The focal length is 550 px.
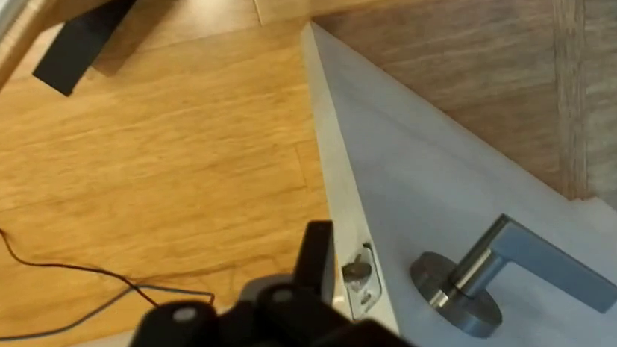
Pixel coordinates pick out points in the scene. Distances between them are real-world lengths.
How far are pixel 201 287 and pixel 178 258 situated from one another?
4.09 inches

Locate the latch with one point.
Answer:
(358, 274)

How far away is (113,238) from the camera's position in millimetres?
1393

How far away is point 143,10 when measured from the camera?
46.17 inches

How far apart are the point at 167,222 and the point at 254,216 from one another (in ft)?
0.675

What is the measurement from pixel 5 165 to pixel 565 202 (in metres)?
1.315

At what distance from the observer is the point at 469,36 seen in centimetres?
122.2

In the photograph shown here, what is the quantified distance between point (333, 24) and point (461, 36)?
29.5 cm

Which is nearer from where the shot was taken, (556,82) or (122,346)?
(556,82)

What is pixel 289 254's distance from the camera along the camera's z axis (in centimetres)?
143.6

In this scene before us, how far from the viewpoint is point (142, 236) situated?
4.582 feet

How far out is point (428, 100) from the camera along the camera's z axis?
1.281 metres

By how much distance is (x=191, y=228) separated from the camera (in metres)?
1.391

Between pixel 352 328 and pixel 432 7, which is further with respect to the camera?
pixel 432 7

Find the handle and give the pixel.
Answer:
(560, 277)

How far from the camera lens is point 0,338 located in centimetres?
150.5

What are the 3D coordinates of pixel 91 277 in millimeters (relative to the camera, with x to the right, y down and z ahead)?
(-534, 261, 1440)

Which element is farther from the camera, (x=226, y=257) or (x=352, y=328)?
(x=226, y=257)

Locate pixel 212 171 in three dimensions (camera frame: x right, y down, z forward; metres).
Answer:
(-0.223, -0.005, 1.328)
